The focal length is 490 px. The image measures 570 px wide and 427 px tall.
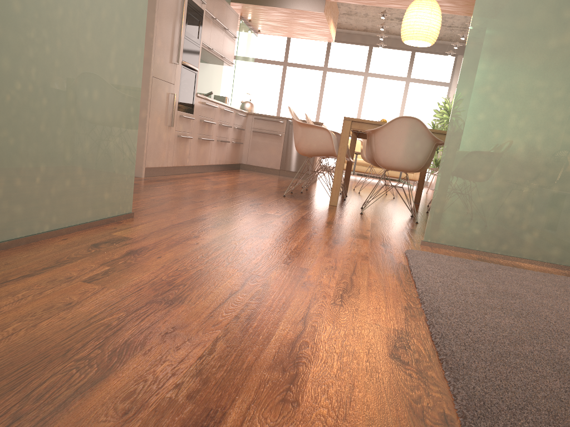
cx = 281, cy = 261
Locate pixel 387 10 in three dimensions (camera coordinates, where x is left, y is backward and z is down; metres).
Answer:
(-2.15, -9.93, -5.06)

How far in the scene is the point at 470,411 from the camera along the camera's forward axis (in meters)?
1.01

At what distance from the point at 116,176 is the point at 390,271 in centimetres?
138

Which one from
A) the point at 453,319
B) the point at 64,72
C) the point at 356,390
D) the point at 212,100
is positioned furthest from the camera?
the point at 212,100

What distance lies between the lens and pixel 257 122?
7.71 meters

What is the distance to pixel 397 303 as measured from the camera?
1756mm

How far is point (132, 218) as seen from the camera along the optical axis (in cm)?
258

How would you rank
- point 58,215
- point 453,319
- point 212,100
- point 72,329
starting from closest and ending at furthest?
point 72,329 → point 453,319 → point 58,215 → point 212,100

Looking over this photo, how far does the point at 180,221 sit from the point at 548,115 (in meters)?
2.20

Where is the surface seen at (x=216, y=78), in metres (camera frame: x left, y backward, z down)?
(1.07, -8.09, -3.01)

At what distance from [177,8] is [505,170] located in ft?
11.1

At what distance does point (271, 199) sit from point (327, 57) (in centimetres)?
904

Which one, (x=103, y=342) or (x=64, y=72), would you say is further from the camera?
(x=64, y=72)

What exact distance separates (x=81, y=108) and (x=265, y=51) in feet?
37.4

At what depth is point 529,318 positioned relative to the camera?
1.76 m

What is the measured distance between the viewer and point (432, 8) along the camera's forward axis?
5109mm

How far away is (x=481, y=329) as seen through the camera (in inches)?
60.8

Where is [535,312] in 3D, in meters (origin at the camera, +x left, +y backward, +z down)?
(-0.95, -1.84, 0.19)

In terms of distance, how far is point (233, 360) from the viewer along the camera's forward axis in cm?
112

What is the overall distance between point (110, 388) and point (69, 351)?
184 millimetres

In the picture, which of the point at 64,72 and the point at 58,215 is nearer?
the point at 64,72

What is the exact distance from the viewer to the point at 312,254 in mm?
2350

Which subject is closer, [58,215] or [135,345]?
[135,345]
